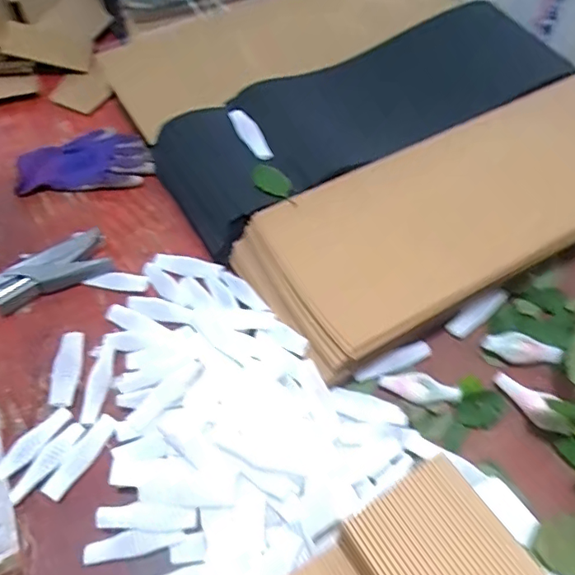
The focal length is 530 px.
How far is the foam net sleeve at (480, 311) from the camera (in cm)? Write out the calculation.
Edges: (450, 334), (506, 291)
True size ≈ 8.3 cm
Size in the image = √((506 − 450)² + (334 − 291)²) = 71 px
Distance = focal length × true size / size in the image = 530 × 8.3 / 71 = 62.0 cm
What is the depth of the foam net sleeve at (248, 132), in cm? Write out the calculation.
Edges: (234, 109), (267, 160)
True size ≈ 7.9 cm
Size in the image = √((267 − 234)² + (160 − 109)²) = 61 px
Distance = focal length × true size / size in the image = 530 × 7.9 / 61 = 68.6 cm
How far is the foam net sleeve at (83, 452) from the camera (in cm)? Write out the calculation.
Edges: (114, 419), (46, 496)
True size ≈ 10.3 cm
Size in the image = √((114 − 46)² + (496 − 419)²) = 103 px
Distance = focal length × true size / size in the image = 530 × 10.3 / 103 = 53.0 cm
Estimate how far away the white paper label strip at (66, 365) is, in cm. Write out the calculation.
Edges: (73, 331), (60, 407)
True size ≈ 8.7 cm
Size in the image = √((73 − 60)² + (407 − 331)²) = 77 px
Distance = focal length × true size / size in the image = 530 × 8.7 / 77 = 59.9 cm
